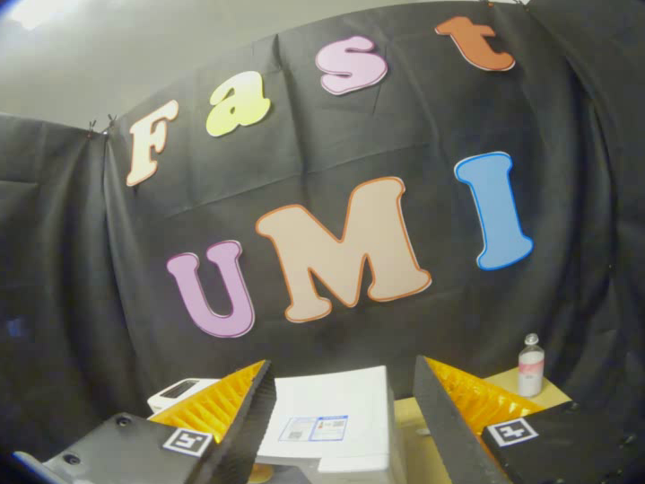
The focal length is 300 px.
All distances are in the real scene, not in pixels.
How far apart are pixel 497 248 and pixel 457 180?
0.20 m

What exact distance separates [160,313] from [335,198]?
68.1cm

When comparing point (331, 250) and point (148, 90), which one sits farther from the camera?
point (148, 90)

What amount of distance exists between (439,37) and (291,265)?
0.83 meters

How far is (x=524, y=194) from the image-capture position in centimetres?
56.0

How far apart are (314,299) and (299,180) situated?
322 mm

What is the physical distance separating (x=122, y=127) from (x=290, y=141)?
0.76 m

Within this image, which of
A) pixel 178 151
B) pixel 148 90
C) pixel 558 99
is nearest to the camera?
pixel 558 99

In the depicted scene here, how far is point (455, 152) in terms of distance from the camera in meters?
0.59

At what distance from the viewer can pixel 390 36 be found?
59.8 cm

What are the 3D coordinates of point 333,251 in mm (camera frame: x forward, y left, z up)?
(655, -24, -26)

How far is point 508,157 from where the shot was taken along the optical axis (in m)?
0.56

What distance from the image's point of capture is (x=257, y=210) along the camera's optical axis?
0.70m

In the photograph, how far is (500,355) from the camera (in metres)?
0.59

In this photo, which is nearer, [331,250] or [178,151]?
[331,250]

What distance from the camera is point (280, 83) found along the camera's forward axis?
675 mm

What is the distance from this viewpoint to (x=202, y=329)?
2.483ft

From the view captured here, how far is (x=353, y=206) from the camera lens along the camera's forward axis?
641mm

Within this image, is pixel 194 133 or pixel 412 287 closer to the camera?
pixel 412 287

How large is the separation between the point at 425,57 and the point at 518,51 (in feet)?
1.04

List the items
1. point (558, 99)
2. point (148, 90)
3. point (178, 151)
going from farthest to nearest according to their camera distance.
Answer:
point (148, 90)
point (178, 151)
point (558, 99)

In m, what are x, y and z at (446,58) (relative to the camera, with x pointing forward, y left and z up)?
(0.569, -0.322, 0.560)

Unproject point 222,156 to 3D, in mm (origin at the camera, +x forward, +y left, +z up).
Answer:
(724, 276, 263)
